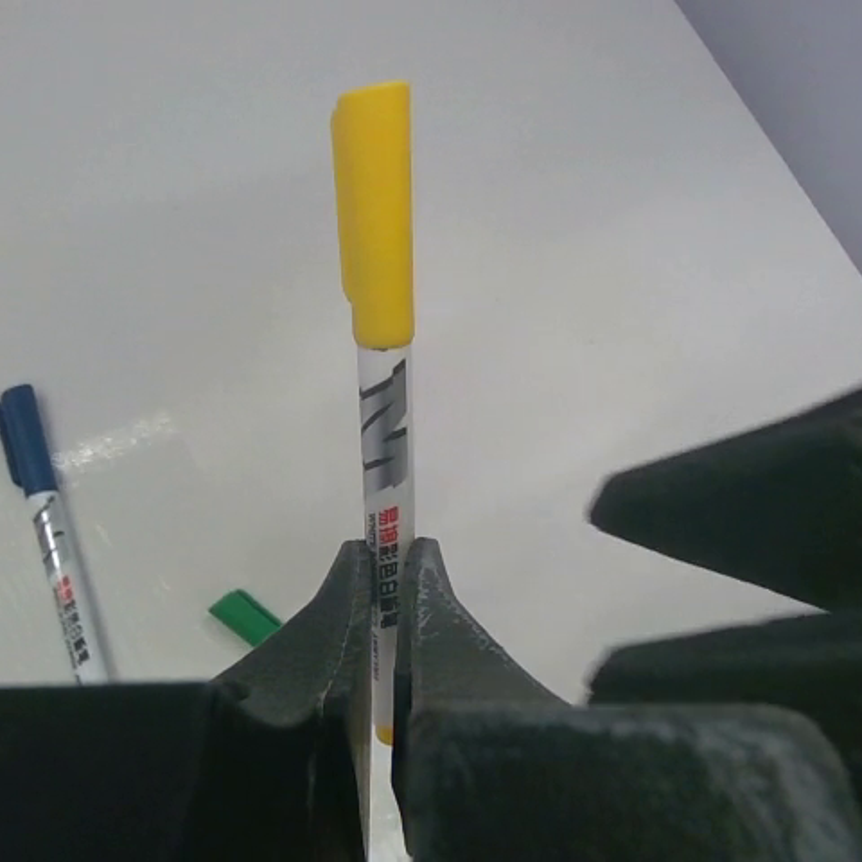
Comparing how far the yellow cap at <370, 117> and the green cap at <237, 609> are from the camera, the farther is the green cap.
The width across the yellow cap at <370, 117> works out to 12 millimetres.
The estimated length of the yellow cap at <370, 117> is 40 millimetres.
